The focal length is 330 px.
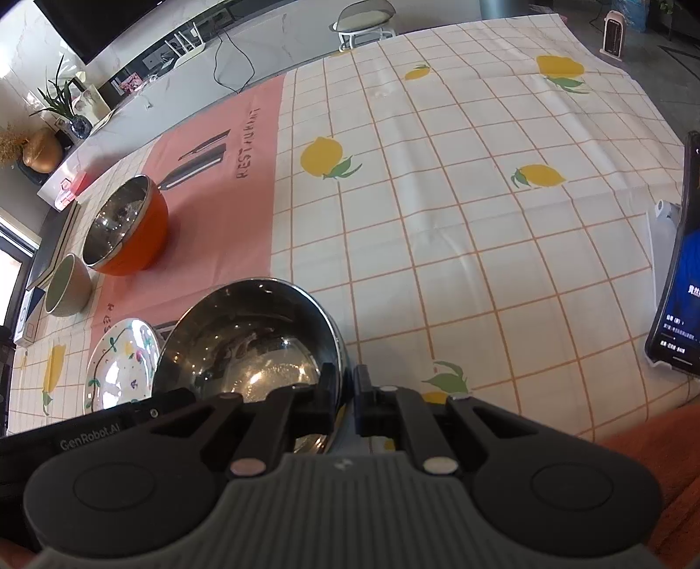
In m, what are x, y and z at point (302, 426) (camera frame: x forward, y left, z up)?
(0.091, 0.013, -0.039)

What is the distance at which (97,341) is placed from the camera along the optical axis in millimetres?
335

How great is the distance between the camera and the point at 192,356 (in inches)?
7.14

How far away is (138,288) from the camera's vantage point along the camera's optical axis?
0.342 metres

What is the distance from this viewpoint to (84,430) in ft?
0.297

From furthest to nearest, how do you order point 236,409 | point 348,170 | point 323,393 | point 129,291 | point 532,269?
point 129,291 > point 348,170 > point 532,269 > point 323,393 > point 236,409

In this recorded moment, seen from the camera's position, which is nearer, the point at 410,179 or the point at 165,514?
the point at 165,514

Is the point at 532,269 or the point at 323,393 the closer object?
the point at 323,393

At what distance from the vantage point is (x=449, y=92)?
321 mm

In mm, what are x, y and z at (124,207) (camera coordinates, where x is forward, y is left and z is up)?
(340, 284, 112)

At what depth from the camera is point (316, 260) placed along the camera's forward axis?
27.3 cm

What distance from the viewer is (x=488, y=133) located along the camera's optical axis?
0.912 ft

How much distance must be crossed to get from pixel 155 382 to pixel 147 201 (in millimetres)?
224

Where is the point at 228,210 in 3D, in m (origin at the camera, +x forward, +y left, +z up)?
(0.341, 0.130, 0.094)

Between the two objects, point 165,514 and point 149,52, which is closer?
point 165,514

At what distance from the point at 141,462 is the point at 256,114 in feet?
1.606

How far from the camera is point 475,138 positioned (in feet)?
0.914

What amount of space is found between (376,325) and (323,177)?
6.61 inches

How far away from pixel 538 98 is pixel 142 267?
1.649ft

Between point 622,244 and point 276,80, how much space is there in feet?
1.811

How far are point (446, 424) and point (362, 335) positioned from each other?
154mm

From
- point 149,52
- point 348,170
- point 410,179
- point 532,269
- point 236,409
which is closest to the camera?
point 236,409

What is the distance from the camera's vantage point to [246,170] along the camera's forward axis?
36.5 cm
